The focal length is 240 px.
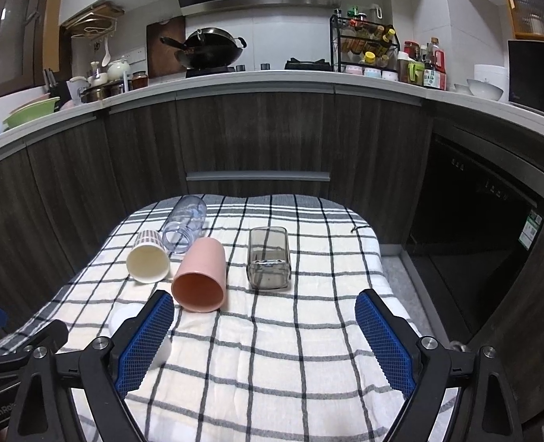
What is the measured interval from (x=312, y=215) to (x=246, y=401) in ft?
1.383

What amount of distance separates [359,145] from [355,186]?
176 millimetres

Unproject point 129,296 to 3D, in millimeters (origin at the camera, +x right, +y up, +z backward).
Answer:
(-232, -123, -334)

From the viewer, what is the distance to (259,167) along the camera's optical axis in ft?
3.106

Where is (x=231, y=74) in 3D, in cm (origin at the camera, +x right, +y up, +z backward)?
(-13.8, 52.0, -73.8)

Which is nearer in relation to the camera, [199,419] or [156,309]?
[156,309]

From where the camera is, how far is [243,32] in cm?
109.0

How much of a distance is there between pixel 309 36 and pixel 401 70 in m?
0.551

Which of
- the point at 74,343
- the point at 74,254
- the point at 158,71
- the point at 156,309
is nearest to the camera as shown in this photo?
the point at 156,309

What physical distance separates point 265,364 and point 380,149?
0.871 meters

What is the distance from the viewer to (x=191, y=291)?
328mm

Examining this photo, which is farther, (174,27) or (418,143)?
(174,27)

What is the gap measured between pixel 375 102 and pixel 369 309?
894mm

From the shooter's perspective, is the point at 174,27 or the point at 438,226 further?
the point at 174,27

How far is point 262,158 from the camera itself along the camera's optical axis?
0.925 meters

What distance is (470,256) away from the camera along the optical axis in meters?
0.545

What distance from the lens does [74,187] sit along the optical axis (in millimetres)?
716

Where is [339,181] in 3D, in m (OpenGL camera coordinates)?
(0.273, 0.160, -0.950)

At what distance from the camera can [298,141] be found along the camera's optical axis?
2.883 feet

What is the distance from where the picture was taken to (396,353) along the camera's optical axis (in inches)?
2.64

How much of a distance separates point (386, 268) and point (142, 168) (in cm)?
122.9

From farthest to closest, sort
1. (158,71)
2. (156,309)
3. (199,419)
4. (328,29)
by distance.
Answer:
(158,71) → (328,29) → (199,419) → (156,309)

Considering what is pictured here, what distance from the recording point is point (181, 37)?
1.090 meters
